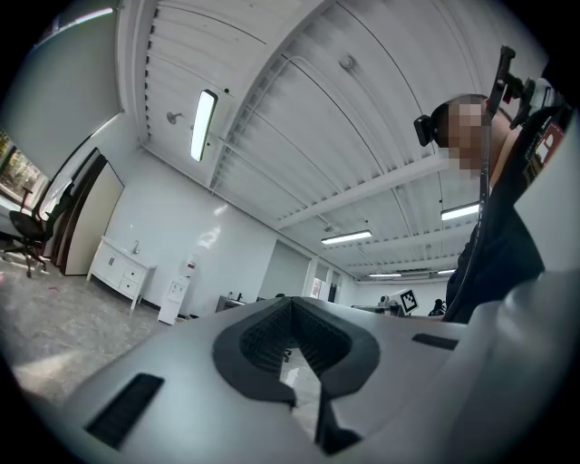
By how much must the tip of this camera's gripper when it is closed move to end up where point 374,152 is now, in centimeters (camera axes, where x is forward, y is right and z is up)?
(129.2, 105.2, 105.7)

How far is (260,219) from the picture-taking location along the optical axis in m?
3.437

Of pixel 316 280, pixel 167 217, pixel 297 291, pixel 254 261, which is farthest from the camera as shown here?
pixel 316 280

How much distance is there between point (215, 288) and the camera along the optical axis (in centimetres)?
261.7

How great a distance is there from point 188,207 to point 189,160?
3.317 ft

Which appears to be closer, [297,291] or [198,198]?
[198,198]

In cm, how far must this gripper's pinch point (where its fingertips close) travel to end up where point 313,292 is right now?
470.0

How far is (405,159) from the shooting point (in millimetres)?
1294

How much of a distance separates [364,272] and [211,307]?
5.041 metres

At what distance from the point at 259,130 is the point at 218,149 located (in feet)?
2.273

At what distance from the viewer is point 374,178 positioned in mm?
1713

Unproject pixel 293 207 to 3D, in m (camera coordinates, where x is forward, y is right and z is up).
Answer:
(2.975, 0.081, 0.555)

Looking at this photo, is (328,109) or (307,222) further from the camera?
(307,222)

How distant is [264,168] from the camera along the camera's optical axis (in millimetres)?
2158

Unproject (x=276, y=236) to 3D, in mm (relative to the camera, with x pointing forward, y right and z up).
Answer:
(3849, -357, -108)

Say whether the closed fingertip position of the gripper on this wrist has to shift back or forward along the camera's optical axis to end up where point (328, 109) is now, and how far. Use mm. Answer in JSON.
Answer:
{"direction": "forward", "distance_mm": 1031}

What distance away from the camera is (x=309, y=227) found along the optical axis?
3519mm

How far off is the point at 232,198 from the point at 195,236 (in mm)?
1201

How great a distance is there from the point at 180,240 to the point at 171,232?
25.5 centimetres

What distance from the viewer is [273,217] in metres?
3.611

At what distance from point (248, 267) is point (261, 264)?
0.351 meters

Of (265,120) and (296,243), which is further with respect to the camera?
(296,243)

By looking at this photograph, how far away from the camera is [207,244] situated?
2.702 metres

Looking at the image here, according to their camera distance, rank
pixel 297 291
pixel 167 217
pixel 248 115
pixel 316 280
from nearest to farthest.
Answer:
pixel 248 115 → pixel 167 217 → pixel 297 291 → pixel 316 280

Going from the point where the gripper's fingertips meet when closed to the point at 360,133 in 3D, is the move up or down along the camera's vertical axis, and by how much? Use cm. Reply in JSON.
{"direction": "up", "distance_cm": 119.7}

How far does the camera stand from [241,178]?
2.551 meters

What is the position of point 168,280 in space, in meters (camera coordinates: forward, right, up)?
(2.077, -2.364, -0.924)
